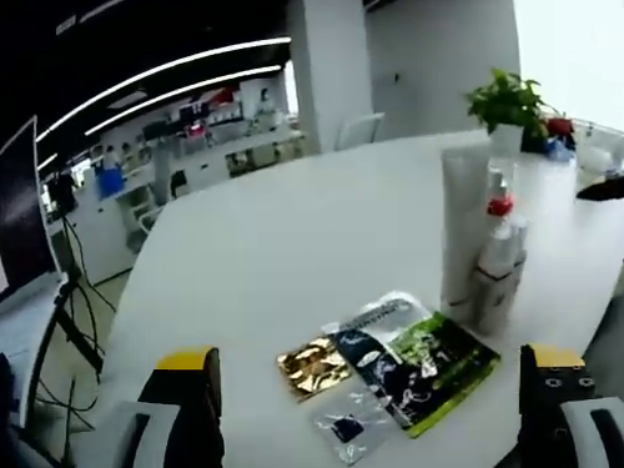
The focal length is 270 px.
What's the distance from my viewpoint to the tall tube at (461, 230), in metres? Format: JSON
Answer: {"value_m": 0.194}
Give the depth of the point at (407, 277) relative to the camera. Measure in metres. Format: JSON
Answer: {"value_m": 0.336}
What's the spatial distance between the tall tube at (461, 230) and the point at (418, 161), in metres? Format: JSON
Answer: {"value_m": 0.739}
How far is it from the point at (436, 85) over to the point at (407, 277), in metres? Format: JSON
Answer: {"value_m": 2.839}
